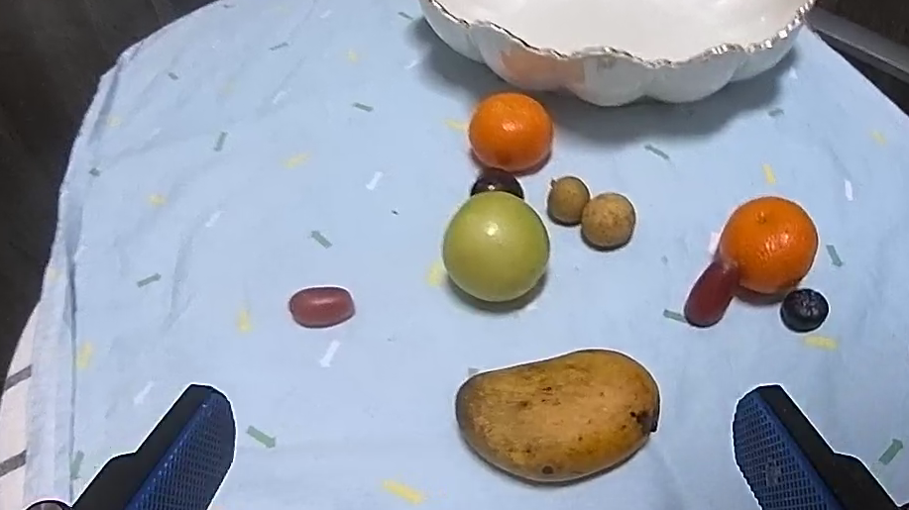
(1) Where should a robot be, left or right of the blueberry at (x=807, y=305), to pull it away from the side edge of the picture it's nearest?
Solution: left
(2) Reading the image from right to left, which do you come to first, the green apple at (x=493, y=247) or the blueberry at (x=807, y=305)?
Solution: the blueberry
